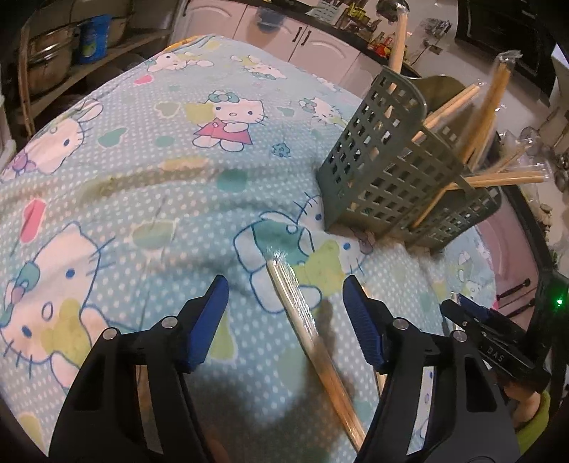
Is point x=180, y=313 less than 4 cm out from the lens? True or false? False.
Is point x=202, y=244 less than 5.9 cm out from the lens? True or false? False.
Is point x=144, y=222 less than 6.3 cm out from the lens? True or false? False.
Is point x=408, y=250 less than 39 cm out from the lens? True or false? True.
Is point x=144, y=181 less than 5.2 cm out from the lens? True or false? False.
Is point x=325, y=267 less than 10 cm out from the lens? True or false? False.
